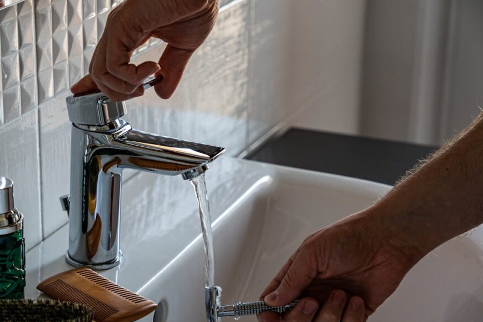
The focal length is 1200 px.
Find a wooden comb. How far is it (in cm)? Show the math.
Pixel: (98, 296)
Endpoints: (45, 279), (148, 313)
Size in pixels = √((148 - 45)² + (313 - 279)²) = 108 px
Actual size ≈ 8.1 cm
Depth = focal length × actual size / size in pixels = 1200 × 8.1 / 108 = 90.0 cm
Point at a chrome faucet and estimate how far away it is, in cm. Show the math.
Pixel: (105, 173)
Endpoints: (73, 265), (159, 76)
Size in pixels = √((159 - 73)² + (265 - 76)²) = 208 px
Actual size ≈ 15.9 cm
Depth = focal length × actual size / size in pixels = 1200 × 15.9 / 208 = 91.7 cm
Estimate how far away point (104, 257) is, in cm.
96.6
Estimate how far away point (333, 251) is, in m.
0.923
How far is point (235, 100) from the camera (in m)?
1.287
